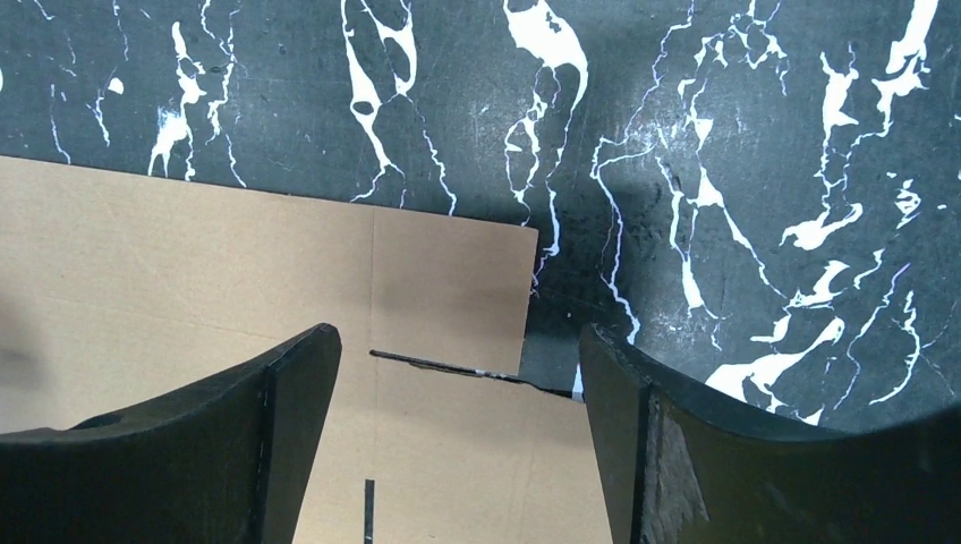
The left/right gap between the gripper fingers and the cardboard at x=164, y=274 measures 122 millimetres to the left.
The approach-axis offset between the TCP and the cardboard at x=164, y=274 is 49 millimetres.
